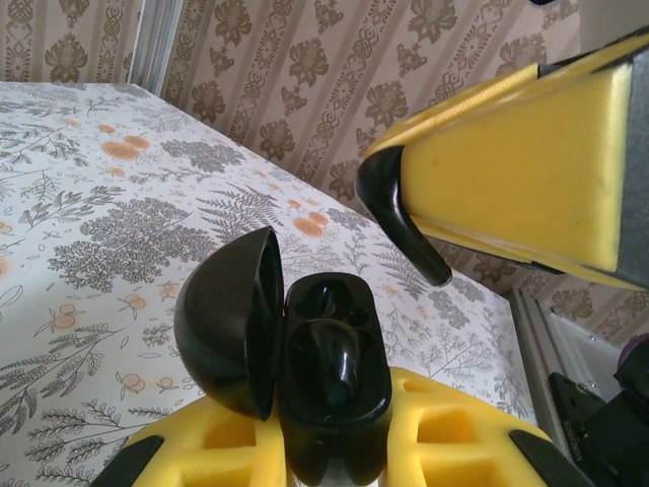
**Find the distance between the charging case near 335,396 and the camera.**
61 mm.

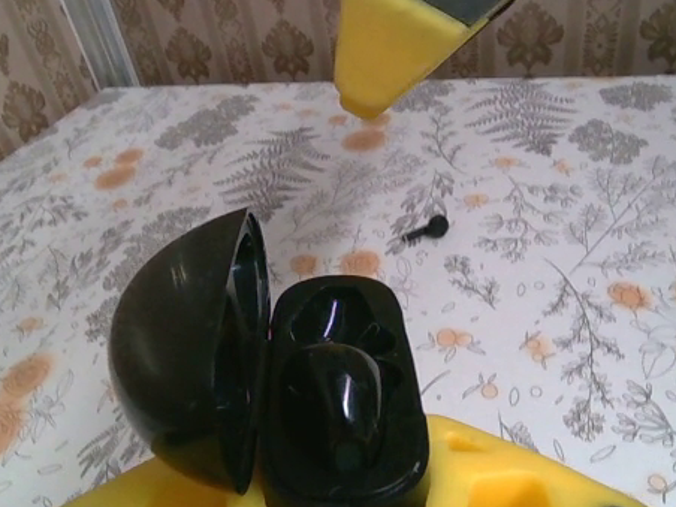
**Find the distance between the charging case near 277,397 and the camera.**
73 mm.

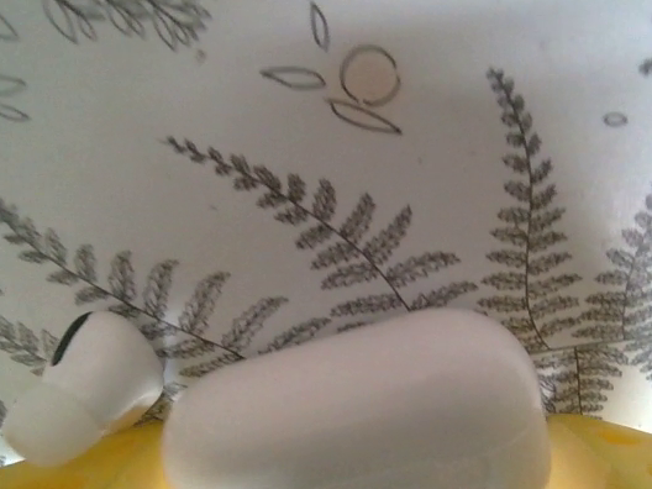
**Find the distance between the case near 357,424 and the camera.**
65 mm.

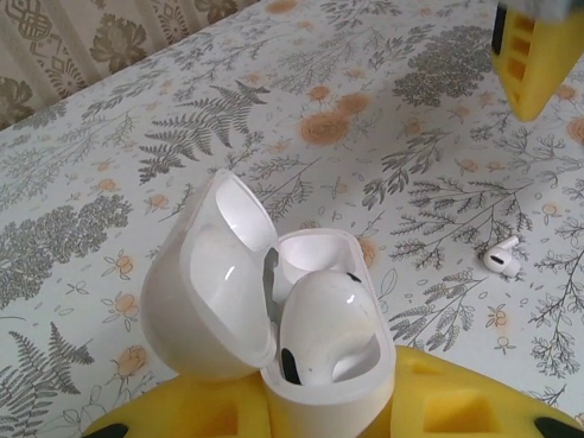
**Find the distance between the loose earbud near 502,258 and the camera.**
275 mm.

